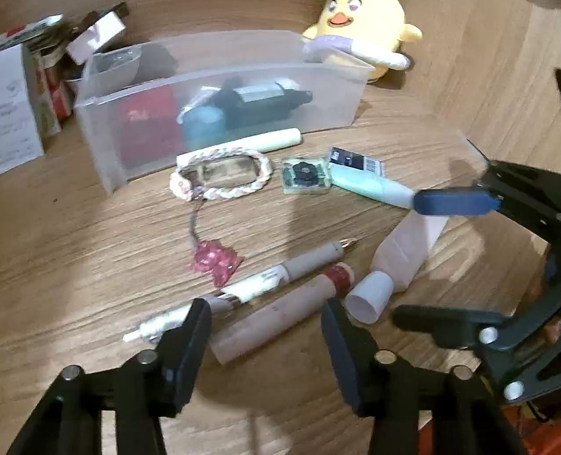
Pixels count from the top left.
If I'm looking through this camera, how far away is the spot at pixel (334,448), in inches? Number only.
3.8

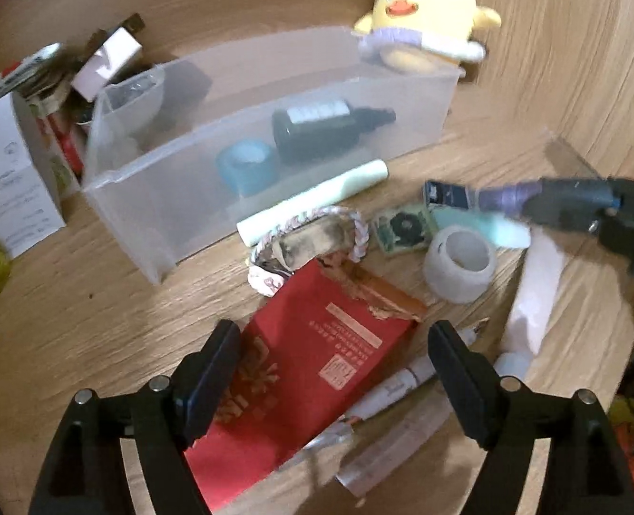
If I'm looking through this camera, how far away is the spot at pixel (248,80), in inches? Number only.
9.6

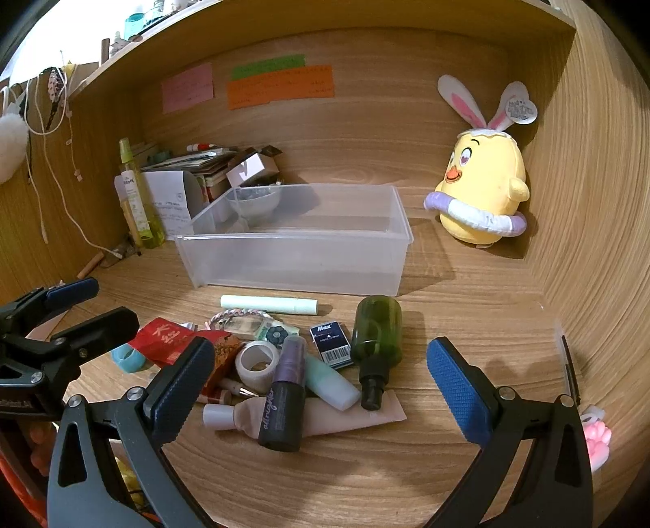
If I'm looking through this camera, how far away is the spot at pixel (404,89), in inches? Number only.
12.9

